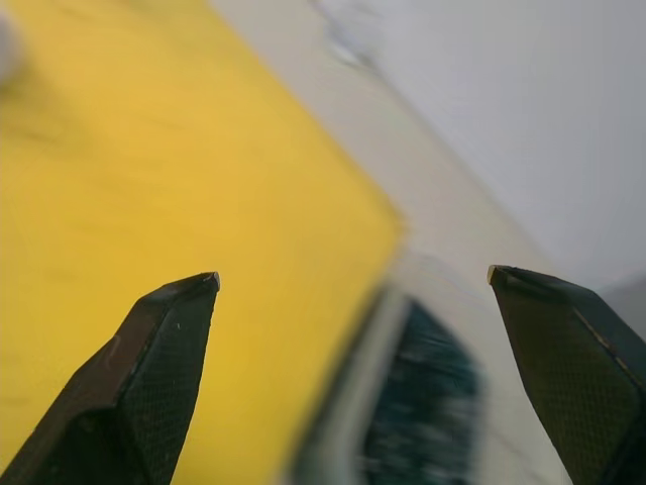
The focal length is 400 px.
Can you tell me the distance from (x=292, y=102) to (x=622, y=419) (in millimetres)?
394

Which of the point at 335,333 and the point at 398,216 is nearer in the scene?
the point at 335,333

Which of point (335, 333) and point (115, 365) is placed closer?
point (115, 365)

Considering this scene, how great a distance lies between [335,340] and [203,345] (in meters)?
0.180

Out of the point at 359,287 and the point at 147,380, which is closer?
the point at 147,380

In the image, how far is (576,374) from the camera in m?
0.070

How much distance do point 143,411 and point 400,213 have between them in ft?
1.209

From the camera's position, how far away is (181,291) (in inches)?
3.21

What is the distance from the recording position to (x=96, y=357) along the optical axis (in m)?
0.065

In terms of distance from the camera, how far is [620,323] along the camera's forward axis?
68 millimetres

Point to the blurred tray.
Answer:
(414, 414)

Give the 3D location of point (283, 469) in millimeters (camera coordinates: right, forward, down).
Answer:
(-20, 203, 117)

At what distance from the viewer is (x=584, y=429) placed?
0.222 feet

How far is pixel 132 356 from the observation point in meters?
0.064

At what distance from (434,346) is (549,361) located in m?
0.250

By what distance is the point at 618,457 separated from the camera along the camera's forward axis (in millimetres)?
61

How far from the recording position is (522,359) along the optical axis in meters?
0.089

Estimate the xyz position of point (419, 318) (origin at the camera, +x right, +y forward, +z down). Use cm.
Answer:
(8.0, 32.6, 6.3)
